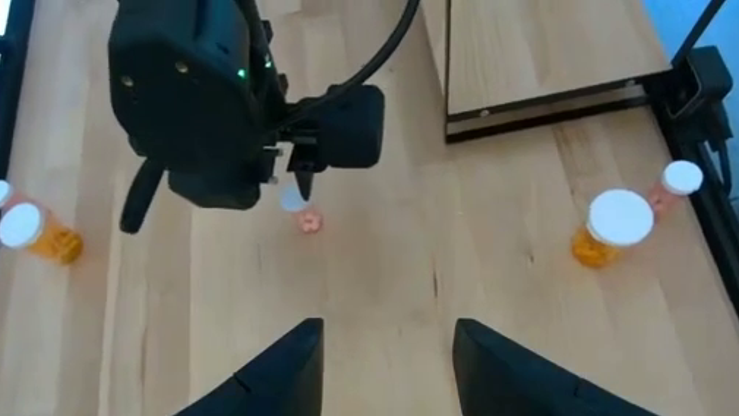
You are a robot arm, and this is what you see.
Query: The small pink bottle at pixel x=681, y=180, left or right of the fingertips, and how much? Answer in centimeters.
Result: 24.8 centimeters right
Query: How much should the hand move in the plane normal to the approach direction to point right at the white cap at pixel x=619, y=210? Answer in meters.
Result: 0.198 meters right / 0.027 meters down
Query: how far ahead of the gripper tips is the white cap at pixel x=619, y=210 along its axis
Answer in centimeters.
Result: 25.5 centimeters
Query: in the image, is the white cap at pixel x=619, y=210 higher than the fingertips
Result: yes
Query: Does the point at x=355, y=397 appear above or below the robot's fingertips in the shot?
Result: below
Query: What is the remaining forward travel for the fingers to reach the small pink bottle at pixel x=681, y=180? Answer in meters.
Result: 0.266 meters
